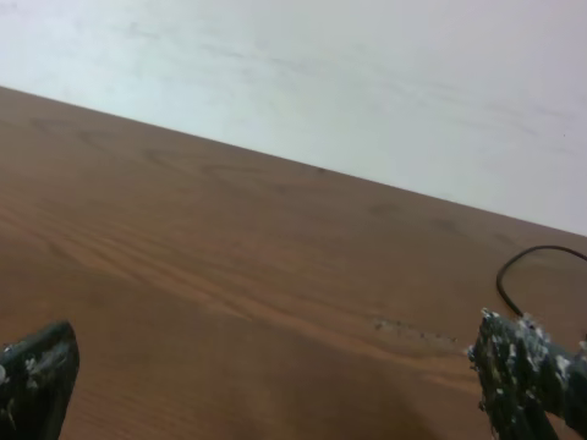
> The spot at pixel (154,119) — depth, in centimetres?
approximately 65.8 centimetres
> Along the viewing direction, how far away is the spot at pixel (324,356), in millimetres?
approximately 317 millimetres
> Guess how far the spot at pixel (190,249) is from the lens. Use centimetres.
approximately 39.8 centimetres
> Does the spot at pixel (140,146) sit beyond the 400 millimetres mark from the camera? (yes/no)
yes
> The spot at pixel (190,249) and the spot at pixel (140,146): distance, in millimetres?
approximately 265 millimetres
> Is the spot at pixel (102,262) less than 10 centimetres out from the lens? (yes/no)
no
